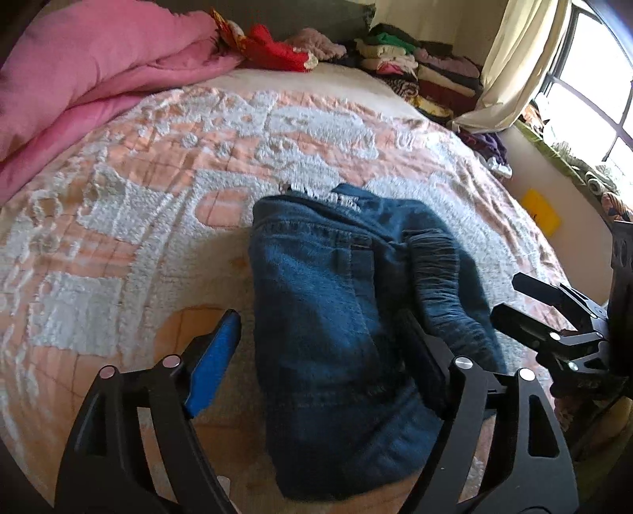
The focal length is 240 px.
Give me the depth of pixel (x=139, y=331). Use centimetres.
12 cm
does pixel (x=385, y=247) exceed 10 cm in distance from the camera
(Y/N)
Y
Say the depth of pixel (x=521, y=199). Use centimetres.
116 cm
